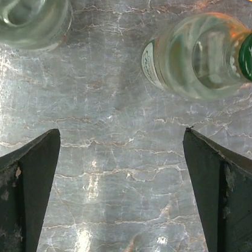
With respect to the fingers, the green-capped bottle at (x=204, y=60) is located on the right.
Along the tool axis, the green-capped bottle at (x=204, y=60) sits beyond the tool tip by 30 mm.
